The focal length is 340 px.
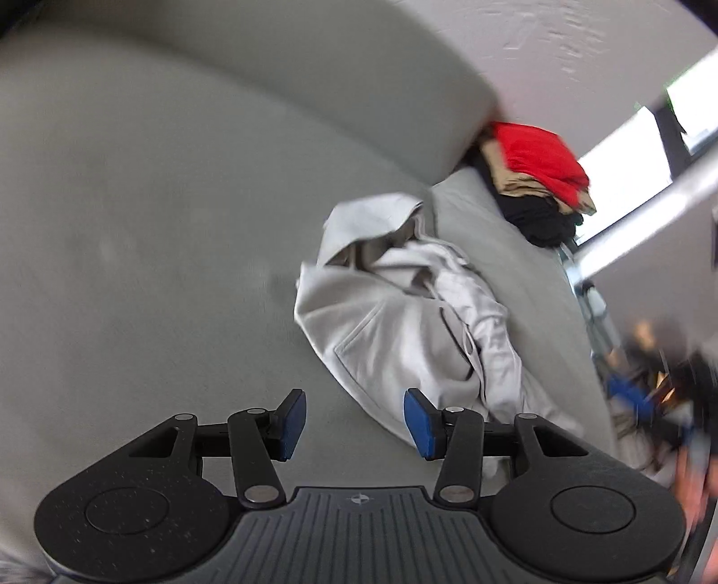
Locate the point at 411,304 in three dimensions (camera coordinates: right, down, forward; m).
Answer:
(0.034, -0.009, 0.235)

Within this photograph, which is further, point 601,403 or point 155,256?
point 601,403

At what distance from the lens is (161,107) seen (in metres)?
0.240

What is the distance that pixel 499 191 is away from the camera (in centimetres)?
53.0

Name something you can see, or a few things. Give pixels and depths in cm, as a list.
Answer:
- pale grey-white garment (404,315): 22.7 cm
- grey sofa seat (135,247): 16.4 cm

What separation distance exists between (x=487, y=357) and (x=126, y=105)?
1.306 feet

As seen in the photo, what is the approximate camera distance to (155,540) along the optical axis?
0.041 meters

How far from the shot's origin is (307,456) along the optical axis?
16.2cm

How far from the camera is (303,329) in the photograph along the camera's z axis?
0.651ft

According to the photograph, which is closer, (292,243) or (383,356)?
(383,356)

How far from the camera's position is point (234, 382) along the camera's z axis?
16.2 centimetres

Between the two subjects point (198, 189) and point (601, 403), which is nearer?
point (198, 189)

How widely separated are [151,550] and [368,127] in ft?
1.825

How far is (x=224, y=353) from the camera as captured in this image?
6.63 inches

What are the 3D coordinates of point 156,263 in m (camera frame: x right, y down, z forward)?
(-0.122, -0.032, 0.169)

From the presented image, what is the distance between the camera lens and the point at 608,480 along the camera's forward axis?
54 millimetres

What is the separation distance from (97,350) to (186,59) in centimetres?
45.6

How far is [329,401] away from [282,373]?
0.107ft
